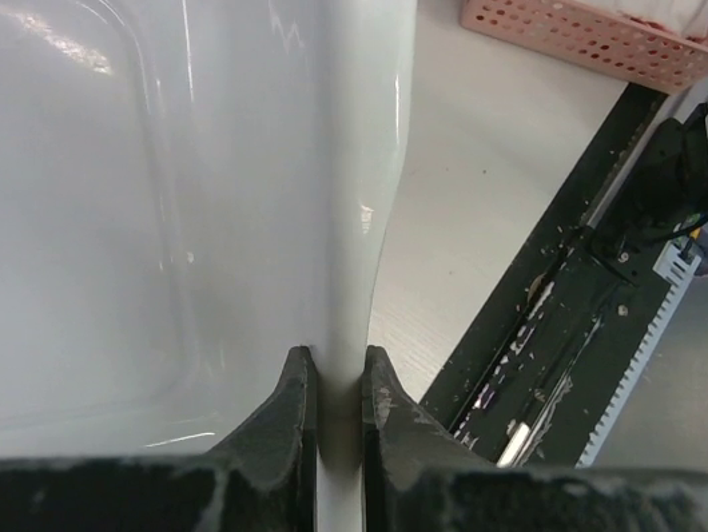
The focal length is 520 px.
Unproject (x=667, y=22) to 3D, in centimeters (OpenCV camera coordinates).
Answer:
(33.5, -26.1, 56.4)

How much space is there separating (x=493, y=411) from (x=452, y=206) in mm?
200

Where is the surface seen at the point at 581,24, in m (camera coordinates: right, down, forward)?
(0.228, -0.241, 0.527)

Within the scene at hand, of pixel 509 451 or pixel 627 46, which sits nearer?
pixel 509 451

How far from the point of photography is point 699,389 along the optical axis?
531mm

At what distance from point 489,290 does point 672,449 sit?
9.64 inches

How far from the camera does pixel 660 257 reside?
0.555 metres

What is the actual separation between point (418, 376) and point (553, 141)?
295mm

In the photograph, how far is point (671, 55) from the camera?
54.5 centimetres

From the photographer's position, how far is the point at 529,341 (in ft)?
1.652

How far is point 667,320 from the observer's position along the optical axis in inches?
21.25

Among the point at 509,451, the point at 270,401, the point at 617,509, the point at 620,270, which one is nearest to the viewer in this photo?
the point at 617,509

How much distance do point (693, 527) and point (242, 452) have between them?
58 millimetres

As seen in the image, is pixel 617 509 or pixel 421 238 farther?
pixel 421 238

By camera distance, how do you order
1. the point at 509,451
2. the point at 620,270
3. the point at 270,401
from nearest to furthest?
1. the point at 270,401
2. the point at 509,451
3. the point at 620,270

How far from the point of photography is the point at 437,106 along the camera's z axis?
0.539 m

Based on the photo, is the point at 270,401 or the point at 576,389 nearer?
the point at 270,401

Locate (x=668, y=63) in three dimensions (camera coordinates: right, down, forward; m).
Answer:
(0.333, -0.214, 0.557)

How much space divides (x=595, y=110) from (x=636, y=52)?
2.61 inches

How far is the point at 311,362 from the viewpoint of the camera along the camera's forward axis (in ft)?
0.406

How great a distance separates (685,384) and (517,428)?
0.198 meters

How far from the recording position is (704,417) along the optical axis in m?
0.526

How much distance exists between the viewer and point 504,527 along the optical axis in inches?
1.23
